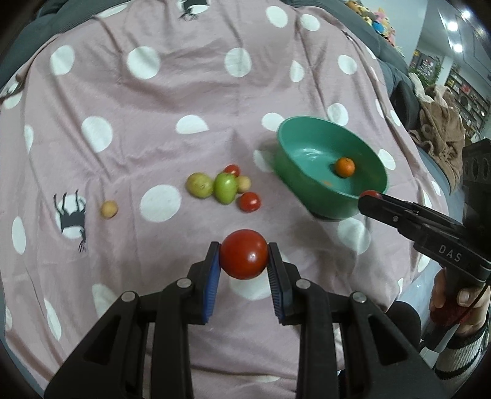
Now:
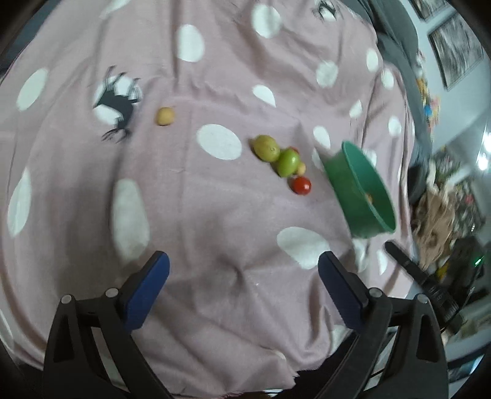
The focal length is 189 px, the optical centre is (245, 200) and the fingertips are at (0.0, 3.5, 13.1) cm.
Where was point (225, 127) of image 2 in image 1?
[161, 185]
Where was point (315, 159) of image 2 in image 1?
[258, 162]
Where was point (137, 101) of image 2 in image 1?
[85, 210]
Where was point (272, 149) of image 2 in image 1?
[203, 186]
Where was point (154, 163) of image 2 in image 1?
[115, 255]
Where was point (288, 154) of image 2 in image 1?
[219, 181]
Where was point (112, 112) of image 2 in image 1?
[74, 228]
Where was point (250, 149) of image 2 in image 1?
[189, 193]
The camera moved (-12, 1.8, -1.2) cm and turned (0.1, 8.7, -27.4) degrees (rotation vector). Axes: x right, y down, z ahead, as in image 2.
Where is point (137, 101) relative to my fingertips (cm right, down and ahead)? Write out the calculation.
In image 1: (85, 210)
Lens distortion: too large to triangulate
Depth ~ 19.4 cm
Right of the camera ~ -14.4 cm
Down from the camera ~ -13.1 cm
Offset = (right, down, depth) - fingertips = (-14.4, -13.1, 19.4) - (0.0, 3.5, 13.1) = (-14.4, -16.6, 6.3) cm
Between the fingers? no
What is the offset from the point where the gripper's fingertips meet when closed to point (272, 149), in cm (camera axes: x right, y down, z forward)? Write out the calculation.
In image 1: (203, 186)
Lens distortion: small
With the camera's turn undone = (203, 186) rotated by (-0.1, -8.7, 27.4) degrees = (185, 160)
Parallax in x = 185 - 272 = -87 px
Pixels from centre = 185 - 245 = -60 px
Depth = (focal length * move right - pixels from centre * move ahead) / parallax = (189 * (-12) - (-60) * (-1.2)) / (-87) = (-2268 - 72) / (-87) = -2340 / (-87) = 26.9 cm
Right of the camera ~ 4.0 cm
Down from the camera ~ -7.5 cm
Offset = (right, down, depth) - fingertips = (4.0, -7.5, 26.9) - (0.0, 3.5, 13.1) = (4.0, -11.0, 13.8) cm
Between the fingers? no
